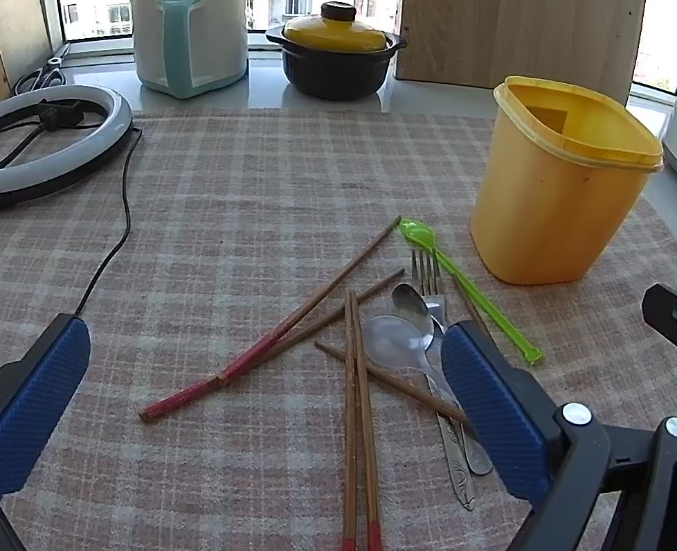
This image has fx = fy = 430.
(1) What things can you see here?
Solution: There are chopsticks, spoons, a fork, a yellow container, a lidded pot, a white and teal pitcher-like item, and a ring-shaped object with a cable on a checked cloth.
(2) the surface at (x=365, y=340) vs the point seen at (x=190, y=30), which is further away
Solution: the point seen at (x=190, y=30)
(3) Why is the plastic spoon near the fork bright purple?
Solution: It's bright green, not purple.
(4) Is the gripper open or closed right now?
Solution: It's open.
